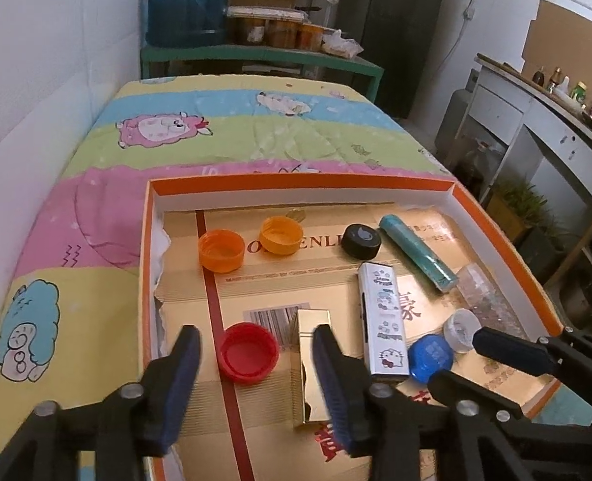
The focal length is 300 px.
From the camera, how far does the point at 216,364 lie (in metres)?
0.140

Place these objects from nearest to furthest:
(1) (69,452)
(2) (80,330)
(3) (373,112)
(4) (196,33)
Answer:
(1) (69,452)
(2) (80,330)
(3) (373,112)
(4) (196,33)

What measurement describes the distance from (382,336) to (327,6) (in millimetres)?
2121

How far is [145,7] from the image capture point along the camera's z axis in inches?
24.32

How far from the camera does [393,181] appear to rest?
26.7 cm

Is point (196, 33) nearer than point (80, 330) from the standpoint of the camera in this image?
No

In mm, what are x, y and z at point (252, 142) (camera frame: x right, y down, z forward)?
(-47, -112, 327)

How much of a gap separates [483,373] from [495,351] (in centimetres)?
4.0

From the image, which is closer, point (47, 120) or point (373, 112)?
point (47, 120)

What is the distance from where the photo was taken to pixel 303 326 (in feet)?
0.488

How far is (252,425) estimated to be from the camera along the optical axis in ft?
0.408

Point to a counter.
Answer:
(566, 132)

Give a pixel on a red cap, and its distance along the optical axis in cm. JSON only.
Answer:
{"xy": [248, 358], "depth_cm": 14.2}

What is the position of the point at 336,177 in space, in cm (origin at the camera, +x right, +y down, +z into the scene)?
(3.4, -5.2, 24.4)

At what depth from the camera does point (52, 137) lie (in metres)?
0.223

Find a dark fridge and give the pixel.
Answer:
(394, 10)

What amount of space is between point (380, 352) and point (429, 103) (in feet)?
7.807

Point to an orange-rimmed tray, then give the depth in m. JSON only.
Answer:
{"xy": [301, 180], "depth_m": 0.236}

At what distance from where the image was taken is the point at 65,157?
0.847 ft

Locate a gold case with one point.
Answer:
(311, 368)

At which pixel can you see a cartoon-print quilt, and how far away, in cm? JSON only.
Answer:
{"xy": [212, 127], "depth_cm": 34.1}

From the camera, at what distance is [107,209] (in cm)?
20.9

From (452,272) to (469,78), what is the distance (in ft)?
5.915
